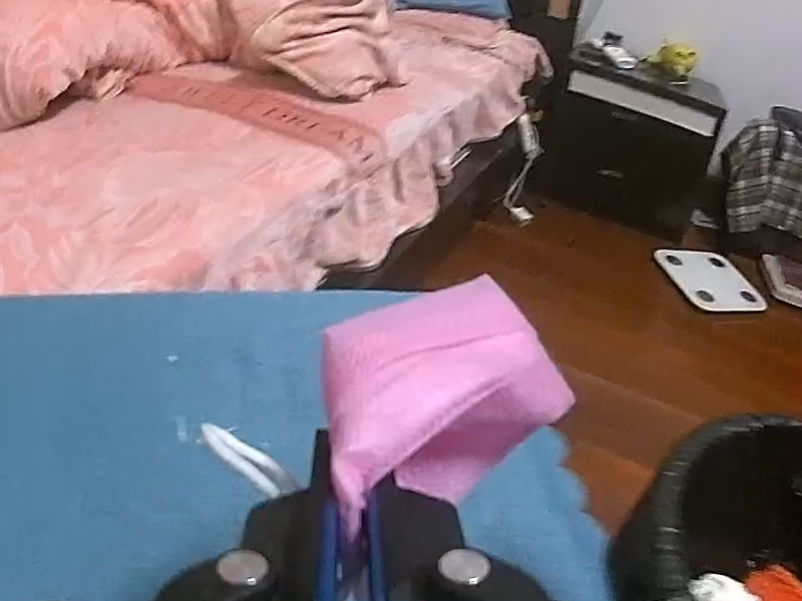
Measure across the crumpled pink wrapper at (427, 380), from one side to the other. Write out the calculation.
True span ~ 4.5 cm
Edge pixels: (400, 303), (468, 493)
Span in the image = sqrt((468 - 400)**2 + (493 - 303)**2) = 202 px
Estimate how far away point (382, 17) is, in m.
1.131
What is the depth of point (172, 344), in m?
0.428
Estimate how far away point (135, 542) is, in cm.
29.5
